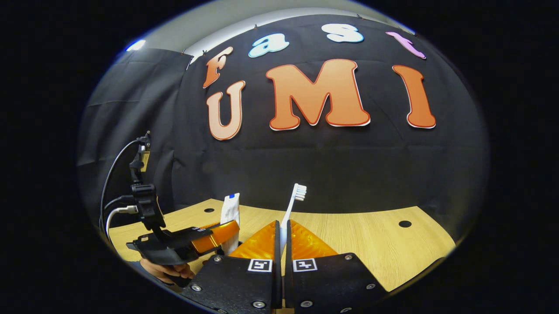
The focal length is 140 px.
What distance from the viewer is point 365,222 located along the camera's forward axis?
36.6 centimetres

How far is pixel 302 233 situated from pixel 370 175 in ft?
1.359

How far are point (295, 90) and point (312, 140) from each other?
22.6cm

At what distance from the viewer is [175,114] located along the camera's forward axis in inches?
29.39

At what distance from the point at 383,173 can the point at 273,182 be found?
0.437 m

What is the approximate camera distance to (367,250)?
224mm

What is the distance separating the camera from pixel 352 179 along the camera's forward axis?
17.29 inches

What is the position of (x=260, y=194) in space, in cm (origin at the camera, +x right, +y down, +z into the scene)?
(-9.6, 17.2, 61.3)

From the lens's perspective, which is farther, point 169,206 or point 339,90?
point 169,206

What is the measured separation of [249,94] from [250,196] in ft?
1.759

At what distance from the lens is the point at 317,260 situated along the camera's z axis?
0.062m

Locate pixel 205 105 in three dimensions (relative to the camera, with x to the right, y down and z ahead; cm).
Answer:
(-44.7, -37.1, 66.5)

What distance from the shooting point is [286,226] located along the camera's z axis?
0.128 metres

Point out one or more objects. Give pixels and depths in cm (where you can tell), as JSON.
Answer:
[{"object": "toothpaste", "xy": [230, 209]}, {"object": "toothbrush", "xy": [295, 191], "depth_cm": 17.2}, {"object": "desktop", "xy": [371, 244], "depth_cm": 24.2}]

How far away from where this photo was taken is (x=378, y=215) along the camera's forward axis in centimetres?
38.1

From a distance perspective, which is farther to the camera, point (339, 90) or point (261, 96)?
point (261, 96)

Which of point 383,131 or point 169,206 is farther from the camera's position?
point 169,206

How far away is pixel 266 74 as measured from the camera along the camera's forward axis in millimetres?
483
